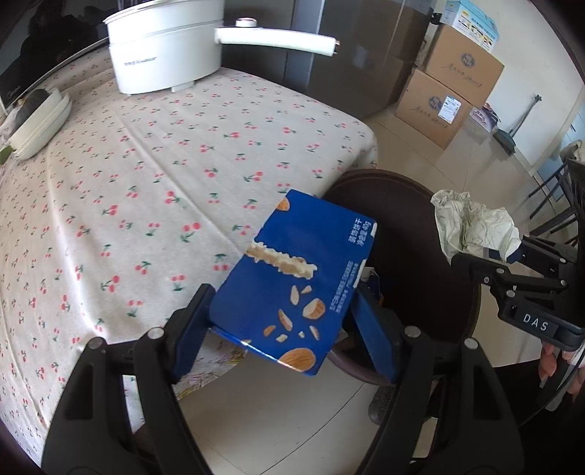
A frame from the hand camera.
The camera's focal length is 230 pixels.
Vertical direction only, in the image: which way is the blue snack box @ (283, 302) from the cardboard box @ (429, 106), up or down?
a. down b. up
a. down
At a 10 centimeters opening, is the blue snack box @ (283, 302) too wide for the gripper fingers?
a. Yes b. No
b. No
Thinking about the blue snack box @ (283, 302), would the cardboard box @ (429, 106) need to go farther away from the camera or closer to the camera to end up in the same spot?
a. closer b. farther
a. closer
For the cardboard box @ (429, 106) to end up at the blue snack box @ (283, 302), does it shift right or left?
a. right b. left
b. left
